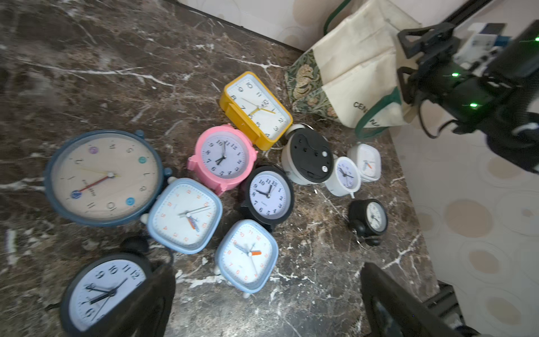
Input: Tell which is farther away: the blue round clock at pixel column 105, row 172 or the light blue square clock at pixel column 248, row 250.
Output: light blue square clock
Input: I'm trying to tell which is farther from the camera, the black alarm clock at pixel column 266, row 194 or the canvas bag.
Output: canvas bag
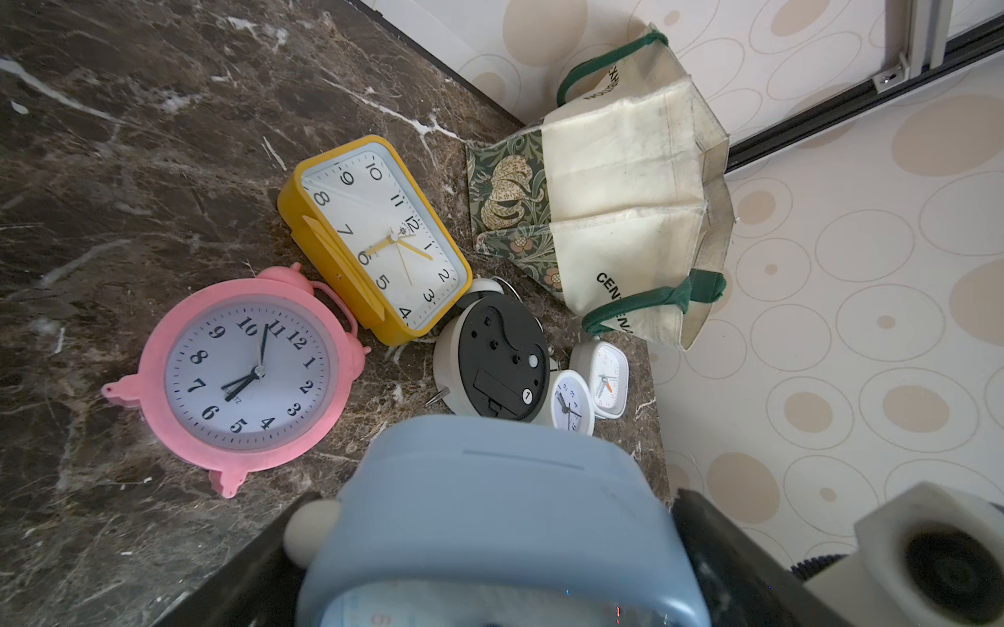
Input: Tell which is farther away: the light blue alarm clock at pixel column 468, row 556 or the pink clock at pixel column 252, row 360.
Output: pink clock
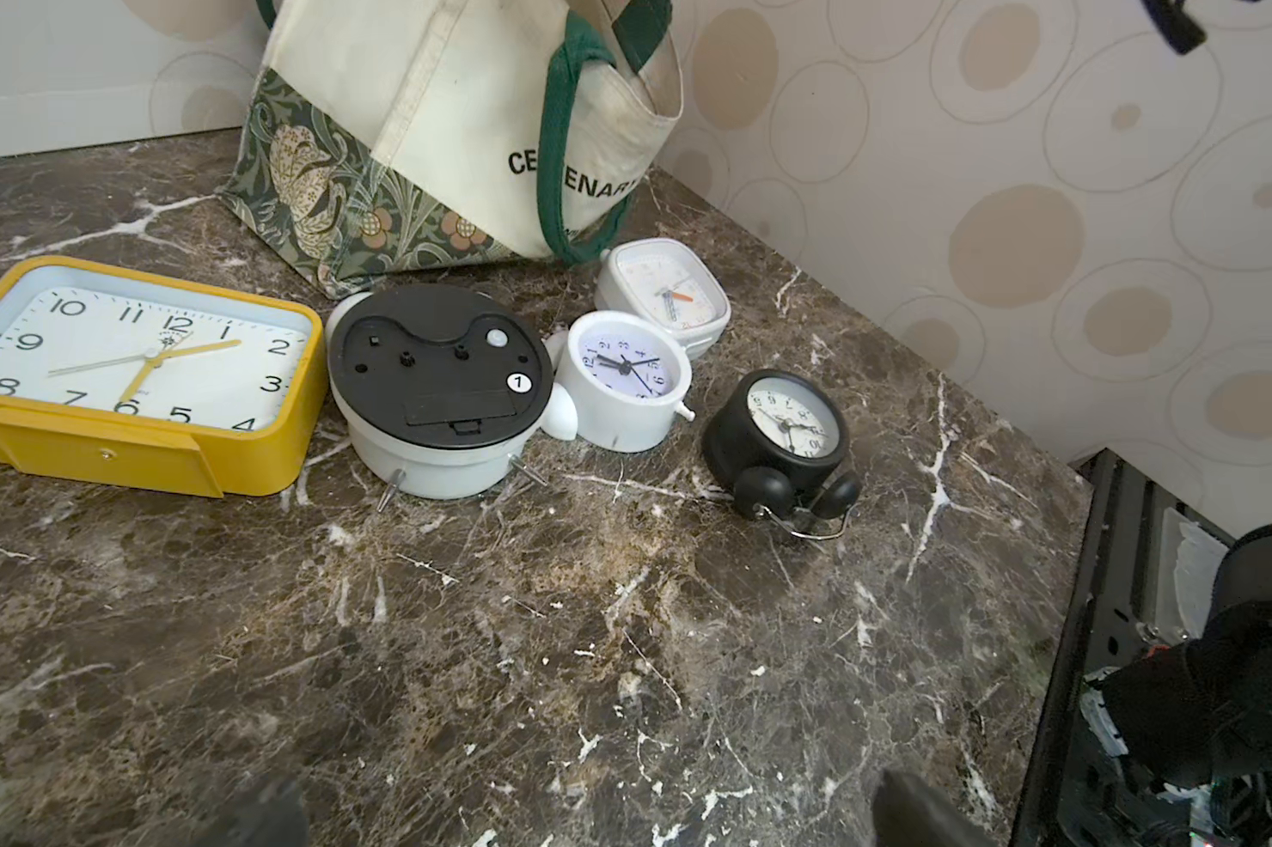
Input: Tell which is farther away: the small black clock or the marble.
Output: small black clock
